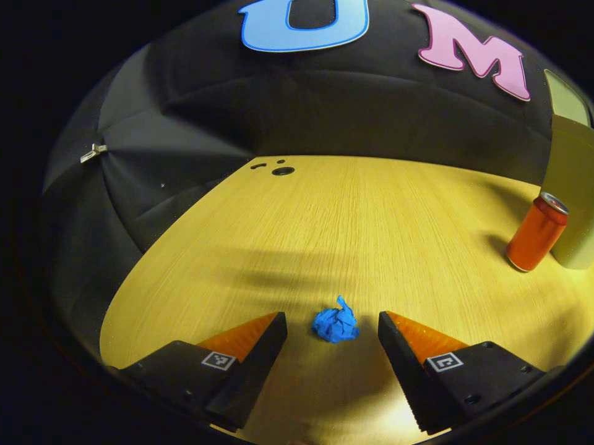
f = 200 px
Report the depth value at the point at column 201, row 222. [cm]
31.0 cm
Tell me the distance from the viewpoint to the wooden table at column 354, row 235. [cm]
24.6 cm
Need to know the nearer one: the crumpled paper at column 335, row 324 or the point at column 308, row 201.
the crumpled paper at column 335, row 324
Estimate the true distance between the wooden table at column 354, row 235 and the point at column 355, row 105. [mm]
341 mm
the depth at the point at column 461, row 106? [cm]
26.1 cm
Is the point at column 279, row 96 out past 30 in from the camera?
no
